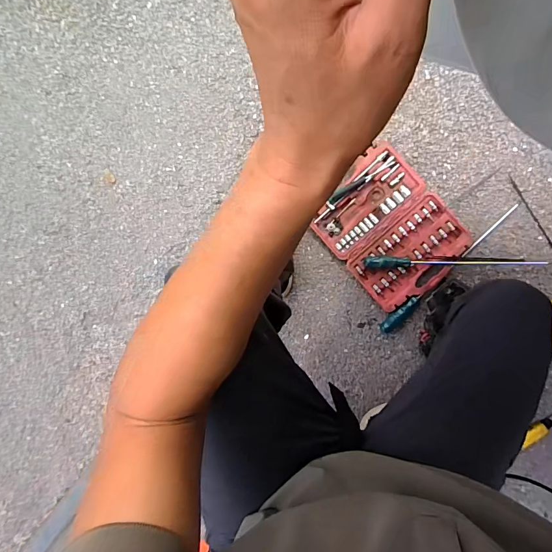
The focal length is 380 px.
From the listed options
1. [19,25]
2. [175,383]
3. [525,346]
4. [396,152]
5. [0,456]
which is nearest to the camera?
[175,383]

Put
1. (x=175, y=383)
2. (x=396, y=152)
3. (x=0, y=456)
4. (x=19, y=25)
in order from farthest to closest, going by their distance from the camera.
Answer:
(x=0, y=456) → (x=19, y=25) → (x=396, y=152) → (x=175, y=383)

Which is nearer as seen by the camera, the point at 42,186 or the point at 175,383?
the point at 175,383

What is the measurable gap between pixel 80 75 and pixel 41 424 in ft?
2.959

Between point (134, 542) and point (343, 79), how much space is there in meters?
0.265

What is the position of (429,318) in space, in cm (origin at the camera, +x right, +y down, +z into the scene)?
(34.0, 9.4, 81.8)

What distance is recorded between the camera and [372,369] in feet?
2.935

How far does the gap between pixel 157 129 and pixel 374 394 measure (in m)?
0.824

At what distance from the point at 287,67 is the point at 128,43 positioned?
0.985m

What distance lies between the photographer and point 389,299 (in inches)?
33.36

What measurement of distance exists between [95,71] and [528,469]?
1400 millimetres

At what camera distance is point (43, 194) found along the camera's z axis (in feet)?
3.356

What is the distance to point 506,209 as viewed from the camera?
81.1 cm

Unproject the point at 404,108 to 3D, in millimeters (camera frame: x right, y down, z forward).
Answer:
(294, -380, 836)

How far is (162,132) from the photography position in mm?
941

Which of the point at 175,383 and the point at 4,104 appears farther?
the point at 4,104

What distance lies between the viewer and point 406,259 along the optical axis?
2.680ft

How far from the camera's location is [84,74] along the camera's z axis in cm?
96.2

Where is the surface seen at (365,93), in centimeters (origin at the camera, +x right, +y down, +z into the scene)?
(3.6, -7.3, 14.8)

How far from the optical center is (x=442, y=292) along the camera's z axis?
31.21 inches

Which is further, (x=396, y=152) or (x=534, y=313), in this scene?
(x=396, y=152)

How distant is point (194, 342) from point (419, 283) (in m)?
0.696

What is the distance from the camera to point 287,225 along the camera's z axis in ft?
0.688
